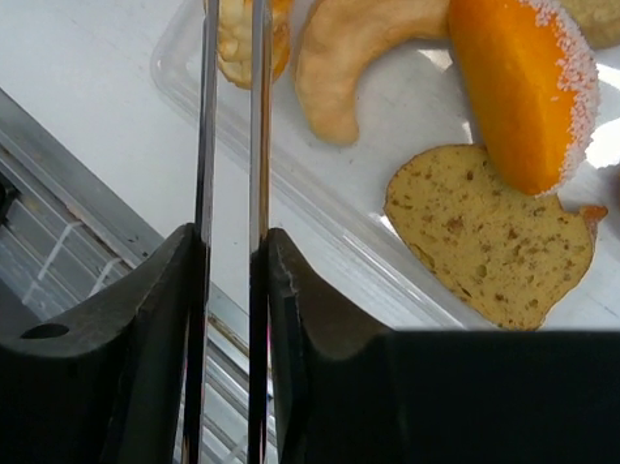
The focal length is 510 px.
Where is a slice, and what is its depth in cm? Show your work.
Position in the image: (507, 249)
Opposite edges: (389, 185), (578, 280)
Span in pixels = sqrt((578 - 389)^2 + (280 - 185)^2) = 212 px
Physical span: about 11.2 cm
Depth = focal length * physical span / span in pixels = 510 * 11.2 / 212 = 26.9 cm
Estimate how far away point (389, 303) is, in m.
0.336
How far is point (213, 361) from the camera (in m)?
0.392
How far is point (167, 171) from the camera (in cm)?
39.1
